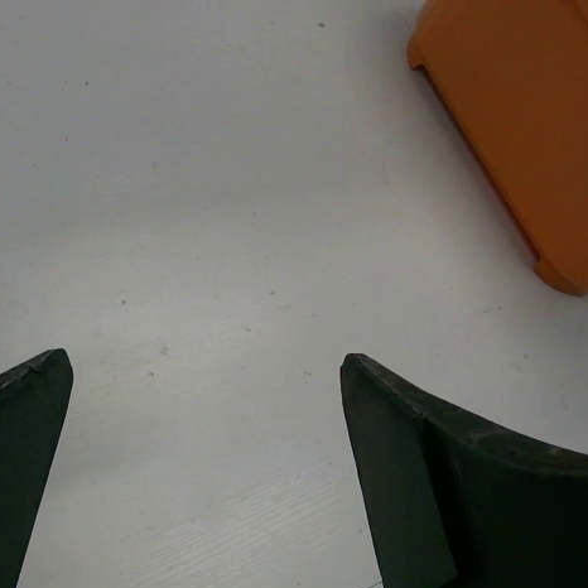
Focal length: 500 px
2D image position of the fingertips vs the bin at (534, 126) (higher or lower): Lower.
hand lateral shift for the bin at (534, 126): 269 millimetres right.
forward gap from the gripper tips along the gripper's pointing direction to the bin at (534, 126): 302 millimetres.
